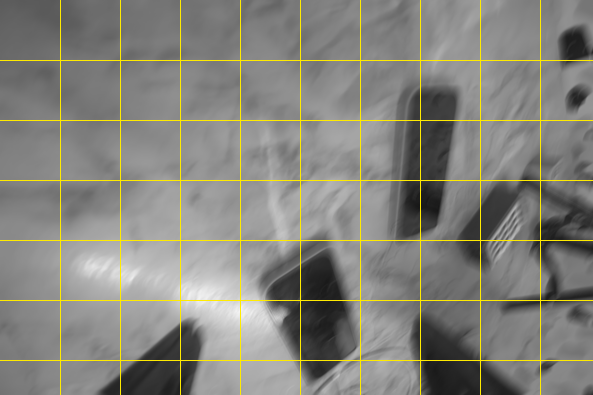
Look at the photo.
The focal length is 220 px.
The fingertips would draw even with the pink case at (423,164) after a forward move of 16 cm.
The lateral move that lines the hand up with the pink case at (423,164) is 12 cm to the right.
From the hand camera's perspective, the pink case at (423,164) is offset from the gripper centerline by 2 cm up.
